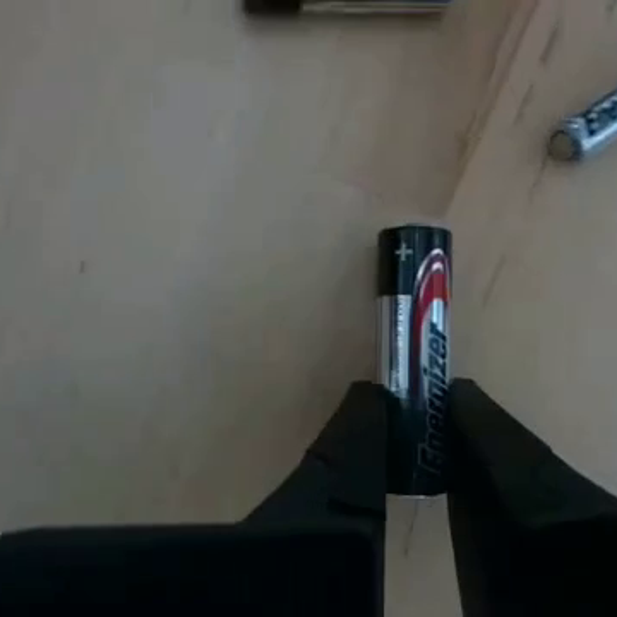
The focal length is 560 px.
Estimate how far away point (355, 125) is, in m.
0.106
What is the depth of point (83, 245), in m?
0.098
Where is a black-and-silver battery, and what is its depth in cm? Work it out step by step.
Pixel: (415, 245)
Edge pixels: (414, 225), (414, 496)
Size in pixels = 496 − 225 = 271 px
True size ≈ 4.5 cm
Depth = focal length × true size ÷ size in pixels = 560 × 4.5 ÷ 271 = 9.3 cm
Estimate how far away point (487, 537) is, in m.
0.070
